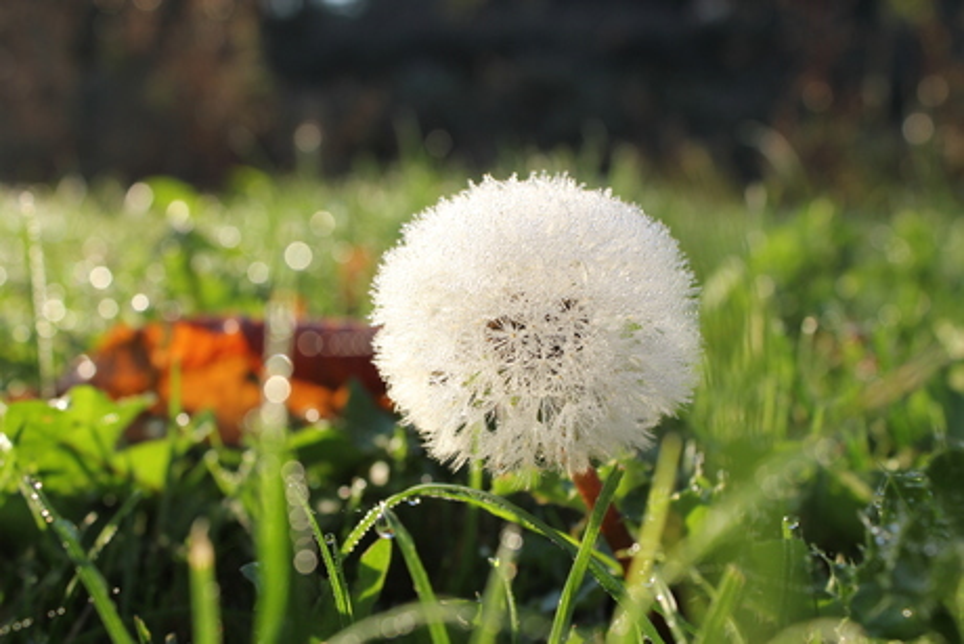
the white dandelion puff located at (537, 326) broader than 8cm
Answer:
No.
I want to know how far the blade of grass with dew located at (495, 510) is from the camera. Use cm. Roughly is fine.
Answer:
19cm.
